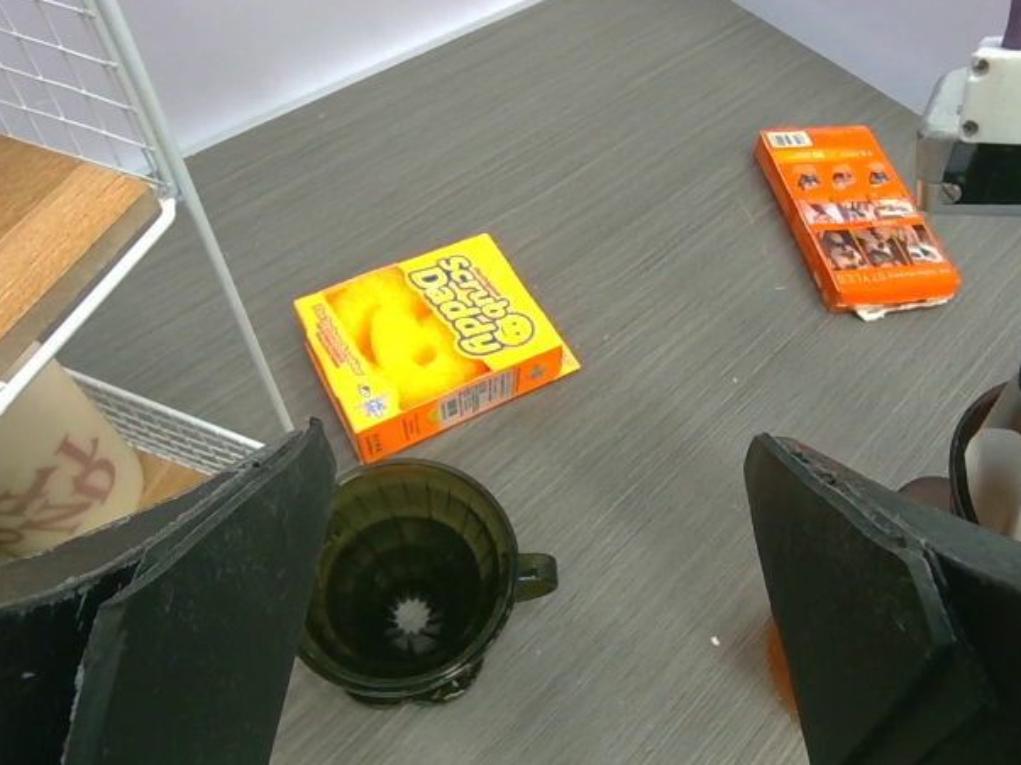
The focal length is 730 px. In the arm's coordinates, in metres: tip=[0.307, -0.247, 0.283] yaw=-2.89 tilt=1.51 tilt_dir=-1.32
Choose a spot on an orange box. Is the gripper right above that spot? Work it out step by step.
Orange box: at (430, 337)
Going straight down, the gripper lands at: (507, 716)
Offset right in the picture: about -0.055 m
Offset up in the picture: about 0.201 m
Picture right, in the arm's axes = (cos(yaw), sin(yaw)) = (cos(-2.89), sin(-2.89)) = (-0.969, -0.249)
Picture up, in the arm's axes = (-sin(yaw), cos(yaw)) = (0.249, -0.969)
Move = offset right * picture right + offset up * picture up = -0.055 * (-0.969, -0.249) + 0.201 * (0.249, -0.969) = (0.103, -0.181) m
New position = tip + move = (0.307, -0.247) + (0.103, -0.181) = (0.410, -0.428) m
Distance to move = sqrt(0.103^2 + (-0.181)^2) = 0.208 m
Lined up (within 0.02 m)? 0.208 >= 0.02, so no
